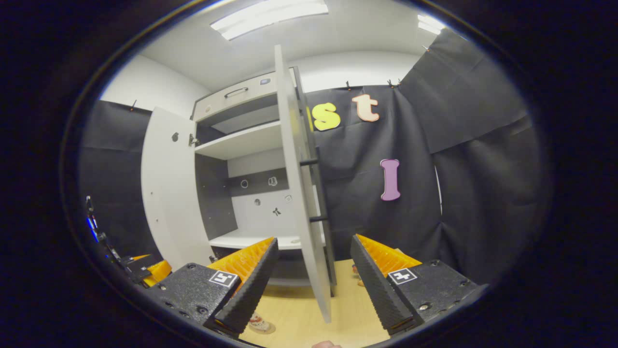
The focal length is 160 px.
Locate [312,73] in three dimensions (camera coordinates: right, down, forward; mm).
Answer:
(23, -1087, 1120)

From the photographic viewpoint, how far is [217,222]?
612mm

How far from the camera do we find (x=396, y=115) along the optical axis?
0.92 m

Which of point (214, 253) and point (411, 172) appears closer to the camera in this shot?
point (214, 253)

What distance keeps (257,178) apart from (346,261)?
83.9cm

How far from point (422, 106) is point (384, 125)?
358 mm

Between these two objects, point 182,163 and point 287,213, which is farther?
point 287,213

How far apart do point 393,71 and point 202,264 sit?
2.03 meters

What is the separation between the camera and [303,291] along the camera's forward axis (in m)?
0.54

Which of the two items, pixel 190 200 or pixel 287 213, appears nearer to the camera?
pixel 190 200

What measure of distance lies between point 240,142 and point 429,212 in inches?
49.89

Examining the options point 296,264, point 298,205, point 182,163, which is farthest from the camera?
point 296,264

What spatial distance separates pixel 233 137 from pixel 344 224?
0.87 metres

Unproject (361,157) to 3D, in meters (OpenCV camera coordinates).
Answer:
(0.338, -0.147, 0.966)

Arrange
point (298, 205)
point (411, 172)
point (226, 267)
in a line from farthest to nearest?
point (411, 172)
point (298, 205)
point (226, 267)

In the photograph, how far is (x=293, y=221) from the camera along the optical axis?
72.7 cm

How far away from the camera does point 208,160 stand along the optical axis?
630 mm

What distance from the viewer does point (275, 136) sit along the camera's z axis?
1.923ft

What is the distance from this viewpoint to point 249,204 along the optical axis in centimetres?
76.3

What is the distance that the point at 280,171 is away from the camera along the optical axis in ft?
2.45

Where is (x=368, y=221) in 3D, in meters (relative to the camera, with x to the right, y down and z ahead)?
(0.393, 0.327, 0.943)

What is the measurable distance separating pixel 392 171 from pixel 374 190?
0.19 metres

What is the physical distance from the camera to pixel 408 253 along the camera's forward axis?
0.88 metres
